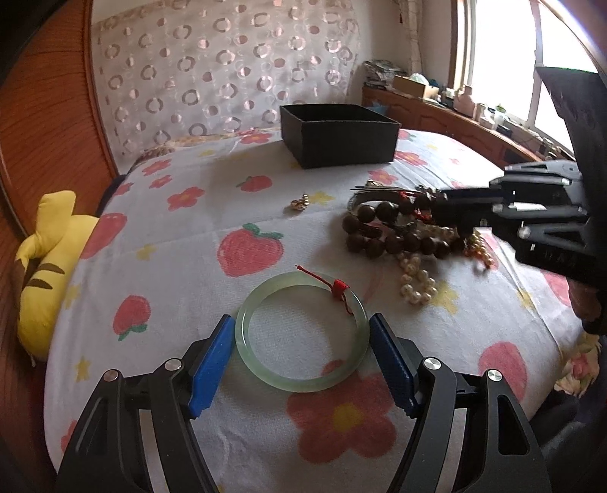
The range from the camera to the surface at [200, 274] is 0.150 meters.
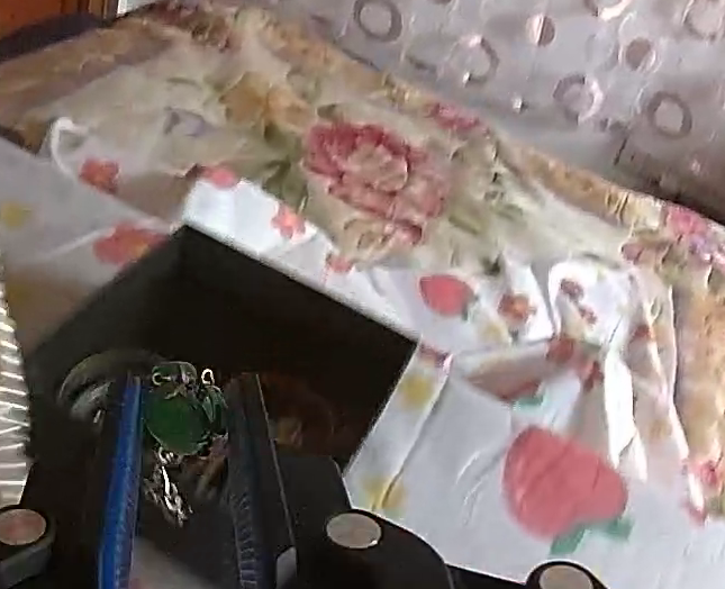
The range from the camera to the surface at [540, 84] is 1.958 meters.
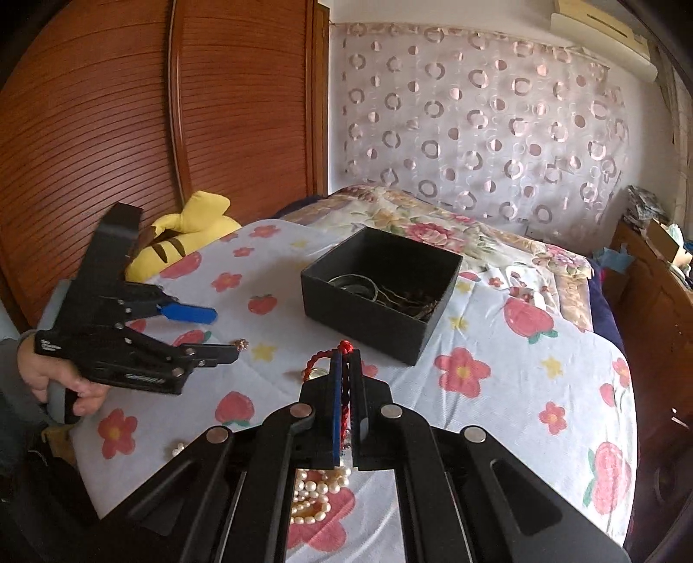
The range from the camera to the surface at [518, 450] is 0.154 meters.
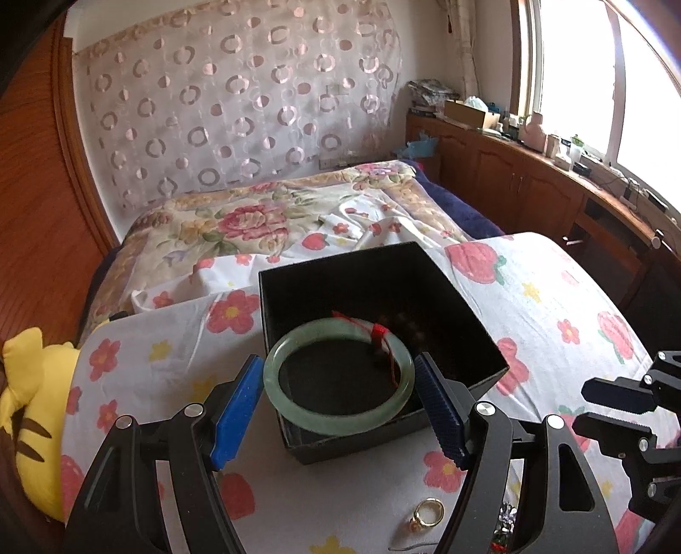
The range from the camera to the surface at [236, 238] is 0.806 meters.
